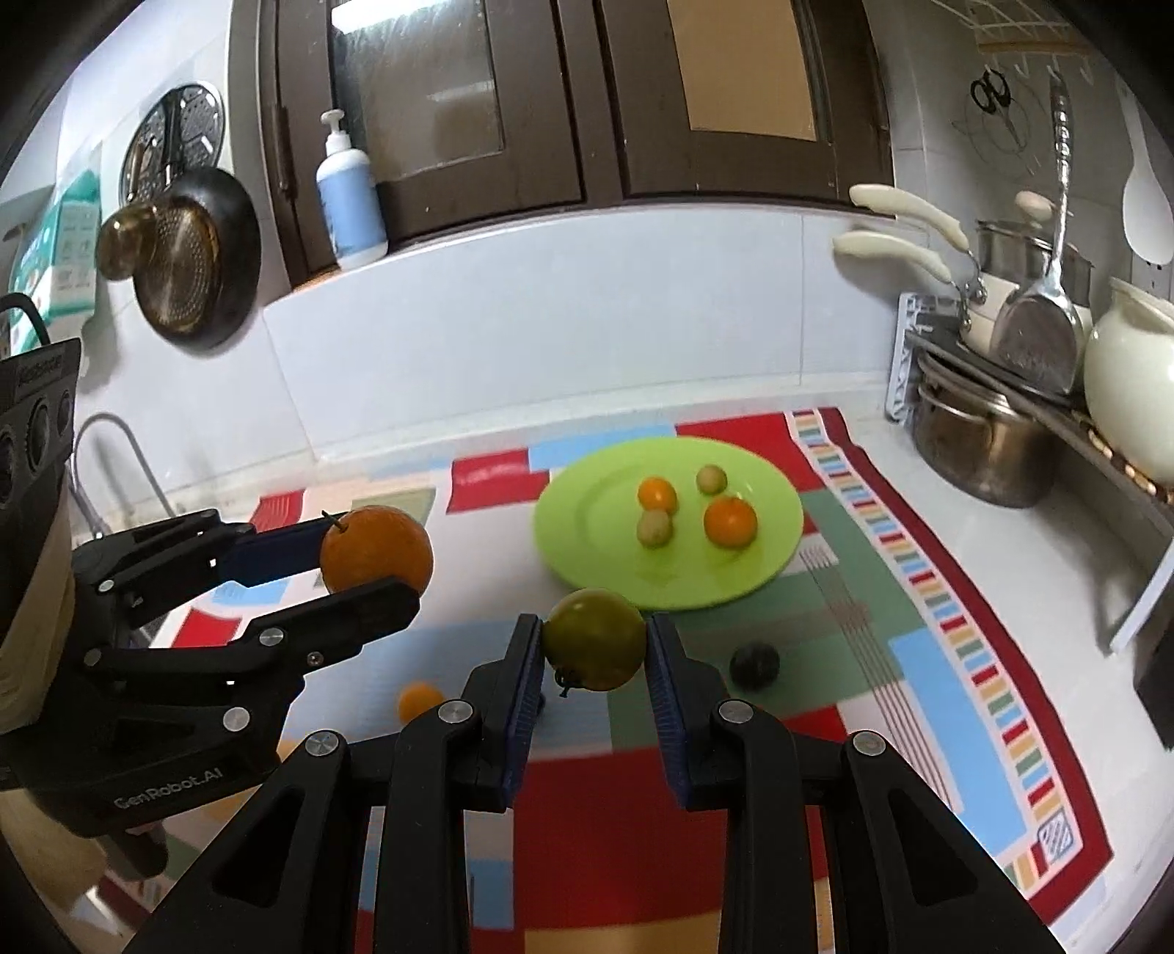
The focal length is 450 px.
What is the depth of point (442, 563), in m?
0.37
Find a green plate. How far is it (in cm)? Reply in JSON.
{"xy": [588, 529], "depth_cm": 37.1}
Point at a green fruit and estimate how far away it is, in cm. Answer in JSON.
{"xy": [595, 639], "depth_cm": 10.4}
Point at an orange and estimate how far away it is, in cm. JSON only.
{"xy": [376, 547], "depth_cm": 12.4}
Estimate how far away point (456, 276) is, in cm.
38.0
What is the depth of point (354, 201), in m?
0.33
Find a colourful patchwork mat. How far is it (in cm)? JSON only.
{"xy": [947, 661], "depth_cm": 21.6}
